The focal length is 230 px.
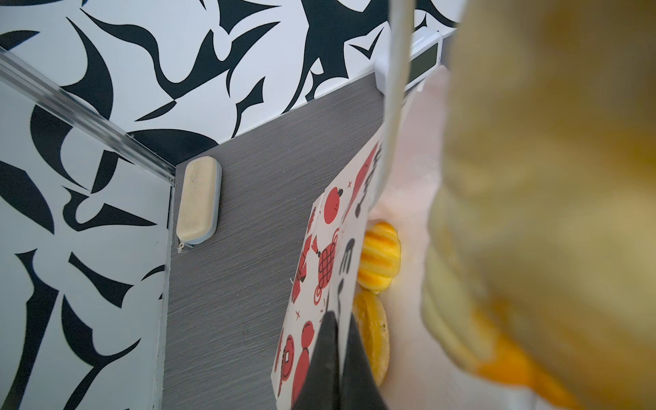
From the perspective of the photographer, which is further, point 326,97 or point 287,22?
point 326,97

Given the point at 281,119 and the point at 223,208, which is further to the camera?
the point at 281,119

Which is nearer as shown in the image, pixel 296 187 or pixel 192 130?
pixel 296 187

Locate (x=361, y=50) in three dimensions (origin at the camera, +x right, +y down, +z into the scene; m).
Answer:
(0.059, -0.322, 0.542)

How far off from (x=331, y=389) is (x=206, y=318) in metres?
0.429

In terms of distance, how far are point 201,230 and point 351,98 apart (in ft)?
1.353

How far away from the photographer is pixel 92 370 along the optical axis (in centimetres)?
35.1

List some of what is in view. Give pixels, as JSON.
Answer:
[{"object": "paper bag", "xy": [319, 255]}]

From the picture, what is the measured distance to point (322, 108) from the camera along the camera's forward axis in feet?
1.793

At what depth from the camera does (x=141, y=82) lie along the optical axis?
45.8 centimetres

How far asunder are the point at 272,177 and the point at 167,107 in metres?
0.284

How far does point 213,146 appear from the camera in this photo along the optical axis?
2.031ft

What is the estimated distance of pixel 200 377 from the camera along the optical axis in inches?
14.05

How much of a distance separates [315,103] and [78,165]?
484 millimetres

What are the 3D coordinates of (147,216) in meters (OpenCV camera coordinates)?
(-0.442, 0.045, 0.533)

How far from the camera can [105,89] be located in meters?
0.448

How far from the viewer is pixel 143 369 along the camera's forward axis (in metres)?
0.413

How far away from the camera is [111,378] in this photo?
0.368 meters
